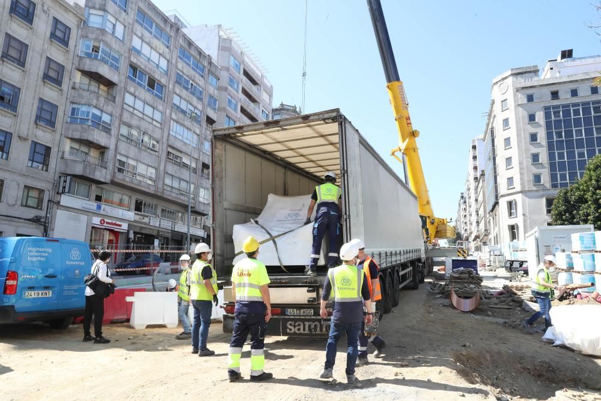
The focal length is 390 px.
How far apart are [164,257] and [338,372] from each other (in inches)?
808

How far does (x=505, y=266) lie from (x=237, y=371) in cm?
3141

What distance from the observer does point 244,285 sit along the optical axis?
4.75m

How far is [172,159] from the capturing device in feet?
109

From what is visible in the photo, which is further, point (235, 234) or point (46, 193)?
point (46, 193)

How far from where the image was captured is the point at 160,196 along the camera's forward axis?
103 feet

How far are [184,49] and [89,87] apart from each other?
11.2m

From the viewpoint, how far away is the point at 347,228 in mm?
6453

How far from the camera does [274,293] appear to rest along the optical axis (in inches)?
246

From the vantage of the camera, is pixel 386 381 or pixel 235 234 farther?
pixel 235 234

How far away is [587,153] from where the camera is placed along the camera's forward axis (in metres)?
43.0

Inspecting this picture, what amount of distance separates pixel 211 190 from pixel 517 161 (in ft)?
154

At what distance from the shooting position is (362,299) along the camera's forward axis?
4.86 m

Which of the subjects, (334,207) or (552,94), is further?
(552,94)

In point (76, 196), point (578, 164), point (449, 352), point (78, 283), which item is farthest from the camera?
point (578, 164)

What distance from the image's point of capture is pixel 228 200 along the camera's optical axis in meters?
7.75

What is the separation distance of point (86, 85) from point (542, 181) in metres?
46.2

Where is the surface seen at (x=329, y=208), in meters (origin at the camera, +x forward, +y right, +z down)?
(6.45, 0.48, 0.13)

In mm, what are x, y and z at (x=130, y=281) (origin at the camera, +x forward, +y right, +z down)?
(13906, -6062, 2897)

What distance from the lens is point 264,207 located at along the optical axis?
346 inches

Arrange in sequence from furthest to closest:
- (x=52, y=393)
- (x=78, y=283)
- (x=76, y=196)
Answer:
(x=76, y=196) > (x=78, y=283) > (x=52, y=393)

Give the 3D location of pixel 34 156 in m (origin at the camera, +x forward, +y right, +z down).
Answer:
(22.86, -15.61, -2.61)

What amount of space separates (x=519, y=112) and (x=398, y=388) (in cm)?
5033
